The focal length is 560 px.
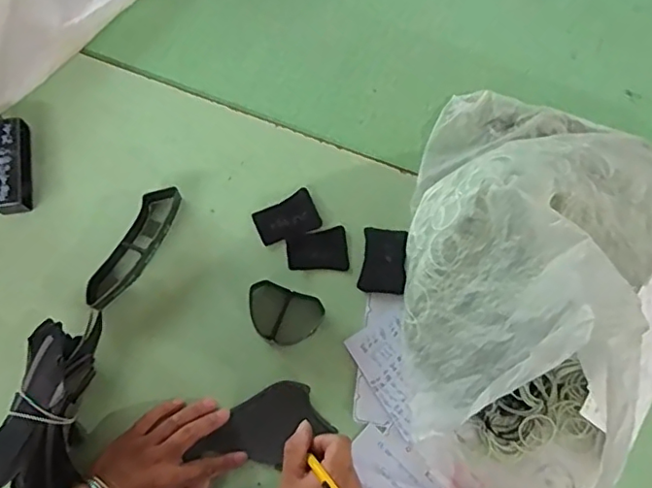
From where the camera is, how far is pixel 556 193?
573mm

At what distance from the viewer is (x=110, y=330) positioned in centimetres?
63.5

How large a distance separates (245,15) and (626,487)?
0.728m

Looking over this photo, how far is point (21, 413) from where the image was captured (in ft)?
1.807

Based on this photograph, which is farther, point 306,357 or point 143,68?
point 143,68

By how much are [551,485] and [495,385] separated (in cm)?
19.0

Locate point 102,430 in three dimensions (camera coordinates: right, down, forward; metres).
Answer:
(-0.240, 0.199, 0.606)

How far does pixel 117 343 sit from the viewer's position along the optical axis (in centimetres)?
63.3

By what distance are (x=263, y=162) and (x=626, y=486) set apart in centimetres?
54.3

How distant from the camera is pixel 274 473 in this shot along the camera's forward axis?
2.005 feet

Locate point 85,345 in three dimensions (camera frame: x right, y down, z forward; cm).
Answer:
(-24.5, 10.3, 57.0)

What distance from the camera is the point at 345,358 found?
639 mm

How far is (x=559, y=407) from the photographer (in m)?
0.631

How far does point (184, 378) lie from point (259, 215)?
206 mm

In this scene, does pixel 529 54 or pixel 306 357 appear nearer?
pixel 306 357

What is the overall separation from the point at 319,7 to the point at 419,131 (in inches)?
8.79

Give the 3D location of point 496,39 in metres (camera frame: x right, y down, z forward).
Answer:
(0.230, -0.279, 0.760)

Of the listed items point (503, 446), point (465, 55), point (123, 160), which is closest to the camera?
point (503, 446)

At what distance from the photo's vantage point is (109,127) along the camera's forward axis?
0.696 m

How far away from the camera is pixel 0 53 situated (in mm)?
648

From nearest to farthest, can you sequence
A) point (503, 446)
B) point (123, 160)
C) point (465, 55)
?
1. point (503, 446)
2. point (123, 160)
3. point (465, 55)

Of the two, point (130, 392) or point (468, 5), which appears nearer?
point (130, 392)

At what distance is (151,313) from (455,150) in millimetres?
419
